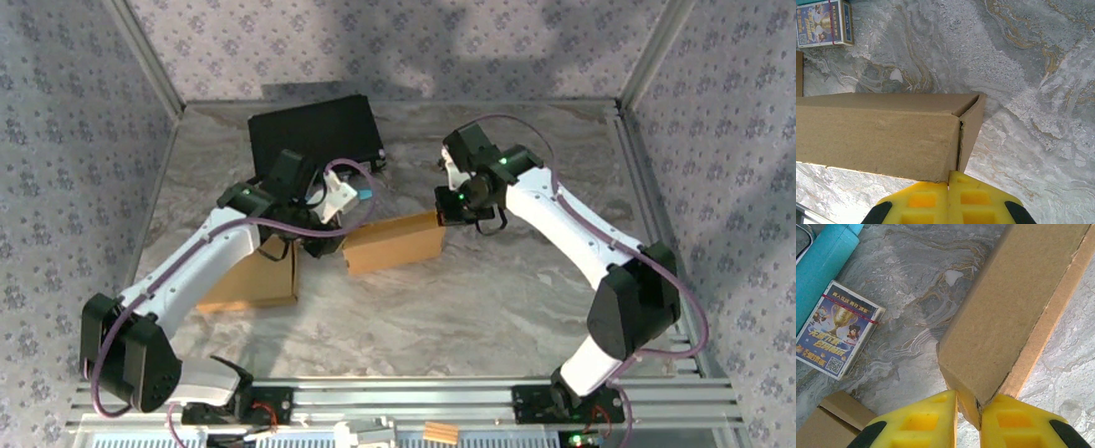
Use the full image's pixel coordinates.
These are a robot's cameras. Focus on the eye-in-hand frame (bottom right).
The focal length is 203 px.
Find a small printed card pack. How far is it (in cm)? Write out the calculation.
Pixel: (838, 330)
Opposite edges: (814, 368), (857, 294)
Span in the image = sqrt((857 - 814)^2 + (368 - 294)^2) = 86 px
Real span ≈ 8.8 cm
Depth = focal length * real span / span in the image = 203 * 8.8 / 86 = 20.8 cm
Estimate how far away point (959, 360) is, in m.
0.083
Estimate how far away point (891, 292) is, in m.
0.234
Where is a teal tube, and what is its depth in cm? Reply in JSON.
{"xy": [827, 249], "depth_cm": 20.1}
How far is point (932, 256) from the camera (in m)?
0.240
